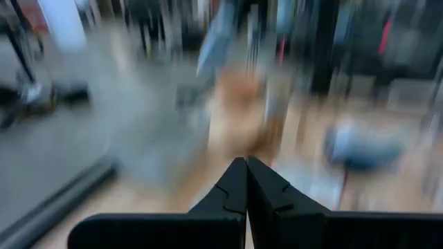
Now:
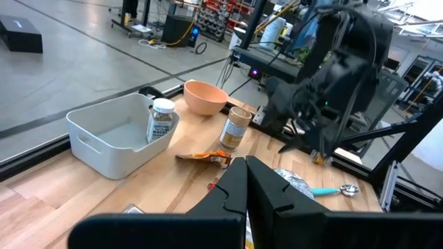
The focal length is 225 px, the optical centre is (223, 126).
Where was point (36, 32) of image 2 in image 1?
[82, 86]
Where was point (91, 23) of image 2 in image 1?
[121, 64]
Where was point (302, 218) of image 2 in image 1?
on the gripper
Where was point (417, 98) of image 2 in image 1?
out of view
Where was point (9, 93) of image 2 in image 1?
[77, 143]
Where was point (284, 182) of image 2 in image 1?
on the gripper
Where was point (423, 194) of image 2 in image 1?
out of view
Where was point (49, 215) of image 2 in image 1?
hidden
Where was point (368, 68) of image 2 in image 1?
moved
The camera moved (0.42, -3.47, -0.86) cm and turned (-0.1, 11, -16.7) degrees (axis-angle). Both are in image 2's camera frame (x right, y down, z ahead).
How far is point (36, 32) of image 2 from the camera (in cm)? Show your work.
In image 1: (82, 86)
Lens distortion: small
Corrected for the turn = (82, 86) rotated by (0.1, -11, 16.7) degrees = (35, 28)
Disparity in y = 28 - 32 = -4 px, too small to triangulate
Estimated depth: about 251.5 cm
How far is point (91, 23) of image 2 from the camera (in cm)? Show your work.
In image 1: (121, 64)
Lens distortion: small
Corrected for the turn = (121, 64) rotated by (0.1, -11, 16.7) degrees = (90, 21)
Disparity in y = 21 - 23 = -2 px, too small to triangulate
Estimated depth: about 400.7 cm
